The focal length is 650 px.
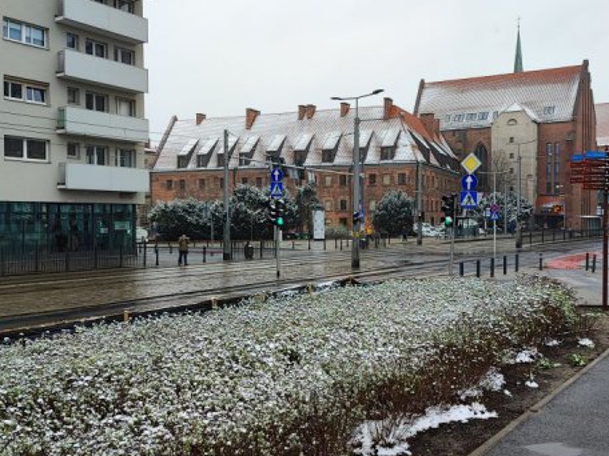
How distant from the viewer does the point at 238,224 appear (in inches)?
2488

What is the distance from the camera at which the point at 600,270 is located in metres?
28.7

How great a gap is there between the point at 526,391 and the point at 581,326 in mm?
4461

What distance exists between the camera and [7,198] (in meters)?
32.0

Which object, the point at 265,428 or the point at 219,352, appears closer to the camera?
the point at 265,428

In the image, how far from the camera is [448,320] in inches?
318

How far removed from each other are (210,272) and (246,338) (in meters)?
22.7

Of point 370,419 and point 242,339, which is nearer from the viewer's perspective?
point 370,419

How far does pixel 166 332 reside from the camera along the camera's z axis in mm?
8119

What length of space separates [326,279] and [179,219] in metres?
41.5

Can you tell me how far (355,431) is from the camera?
5.61 meters

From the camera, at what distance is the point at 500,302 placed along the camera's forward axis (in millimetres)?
10139

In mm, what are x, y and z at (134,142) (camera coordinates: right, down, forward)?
(-9965, -5061, 38974)

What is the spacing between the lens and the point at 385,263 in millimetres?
34611

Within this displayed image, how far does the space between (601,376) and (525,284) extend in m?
5.04

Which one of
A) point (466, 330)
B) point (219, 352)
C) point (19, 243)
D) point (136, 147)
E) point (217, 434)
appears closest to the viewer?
point (217, 434)

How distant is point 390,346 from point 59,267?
28716mm

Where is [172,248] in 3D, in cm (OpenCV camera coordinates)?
(-1097, 175, 5531)

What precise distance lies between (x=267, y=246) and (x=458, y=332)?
48383 millimetres

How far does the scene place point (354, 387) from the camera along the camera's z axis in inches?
222

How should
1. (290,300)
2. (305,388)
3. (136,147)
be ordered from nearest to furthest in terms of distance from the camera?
(305,388)
(290,300)
(136,147)

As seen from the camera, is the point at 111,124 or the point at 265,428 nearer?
the point at 265,428

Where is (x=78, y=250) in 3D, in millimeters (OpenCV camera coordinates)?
(-11943, 1175, 35300)
